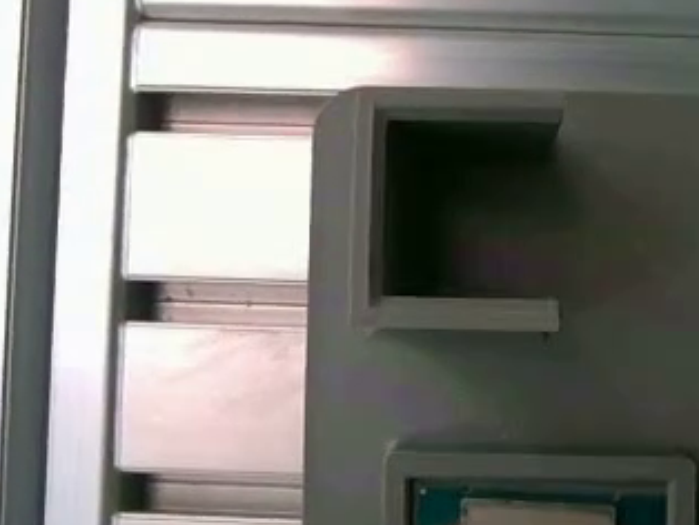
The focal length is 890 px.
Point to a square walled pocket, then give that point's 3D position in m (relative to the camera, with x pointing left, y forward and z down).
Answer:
[468,228], at (-0.024, 0.176, -0.007)

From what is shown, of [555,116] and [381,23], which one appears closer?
[555,116]

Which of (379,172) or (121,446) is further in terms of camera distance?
(121,446)

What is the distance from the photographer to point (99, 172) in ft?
0.64

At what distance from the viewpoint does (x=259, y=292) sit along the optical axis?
19.1cm

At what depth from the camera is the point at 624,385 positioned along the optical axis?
0.17 metres

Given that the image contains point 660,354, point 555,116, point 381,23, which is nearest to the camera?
point 555,116

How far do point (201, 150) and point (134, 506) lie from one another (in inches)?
3.01

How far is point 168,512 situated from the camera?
192 millimetres

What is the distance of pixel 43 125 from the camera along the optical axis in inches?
7.83

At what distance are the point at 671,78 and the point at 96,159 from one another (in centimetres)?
12.2

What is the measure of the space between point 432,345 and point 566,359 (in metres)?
0.03

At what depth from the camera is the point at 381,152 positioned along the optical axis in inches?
5.60

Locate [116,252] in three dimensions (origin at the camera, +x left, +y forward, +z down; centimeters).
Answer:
(4.8, 19.5, -0.2)

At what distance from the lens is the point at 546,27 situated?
7.21 inches

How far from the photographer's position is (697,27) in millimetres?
178

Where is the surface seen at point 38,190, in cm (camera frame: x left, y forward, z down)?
(6.5, 19.9, -1.5)

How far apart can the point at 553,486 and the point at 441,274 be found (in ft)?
0.15
